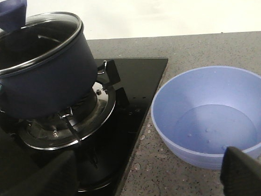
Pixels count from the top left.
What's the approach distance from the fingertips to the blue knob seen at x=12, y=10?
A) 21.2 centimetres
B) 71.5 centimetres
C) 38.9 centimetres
A) 21.2 centimetres
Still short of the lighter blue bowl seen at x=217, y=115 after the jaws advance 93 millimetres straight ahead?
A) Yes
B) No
A) Yes
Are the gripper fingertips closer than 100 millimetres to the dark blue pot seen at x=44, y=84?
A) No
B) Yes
A) No
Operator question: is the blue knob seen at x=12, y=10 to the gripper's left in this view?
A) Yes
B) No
A) Yes
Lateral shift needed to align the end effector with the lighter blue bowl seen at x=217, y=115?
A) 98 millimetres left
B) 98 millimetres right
B) 98 millimetres right
